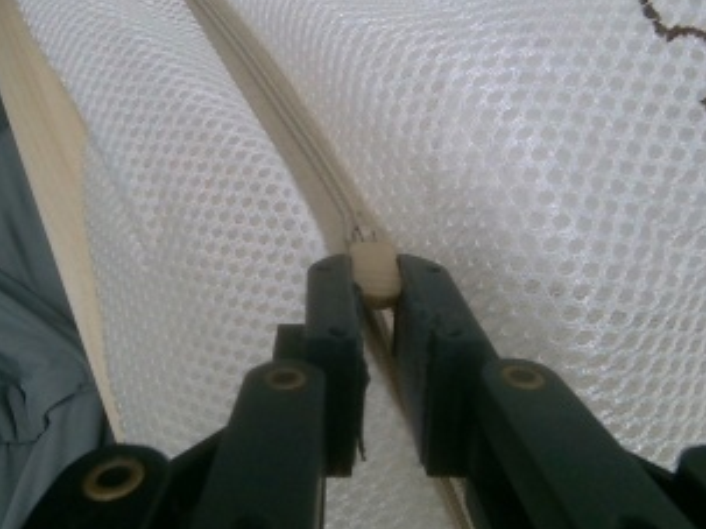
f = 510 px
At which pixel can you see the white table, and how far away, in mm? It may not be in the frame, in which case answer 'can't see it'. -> can't see it
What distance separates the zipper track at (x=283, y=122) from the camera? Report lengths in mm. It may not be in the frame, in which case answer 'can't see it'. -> Around 131 millimeters
